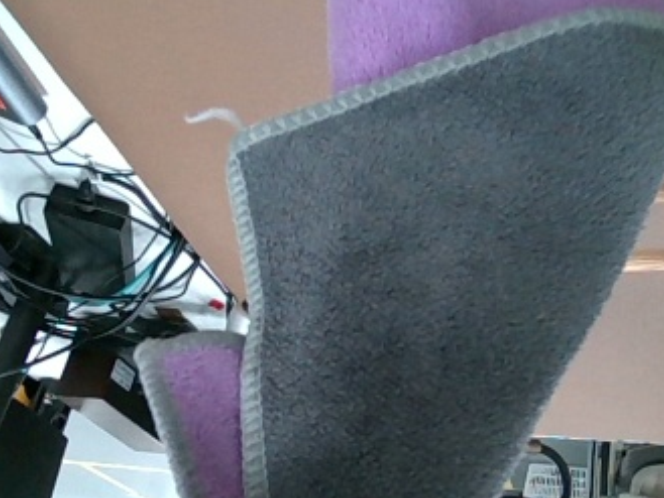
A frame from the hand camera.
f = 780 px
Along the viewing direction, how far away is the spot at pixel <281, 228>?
17.0 cm
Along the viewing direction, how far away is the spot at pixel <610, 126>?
16.7 cm
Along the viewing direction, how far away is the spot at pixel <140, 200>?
84.8 cm
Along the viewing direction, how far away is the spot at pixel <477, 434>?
16.3 cm
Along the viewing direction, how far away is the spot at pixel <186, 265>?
92.4 cm
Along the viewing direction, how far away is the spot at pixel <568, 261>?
16.9 cm
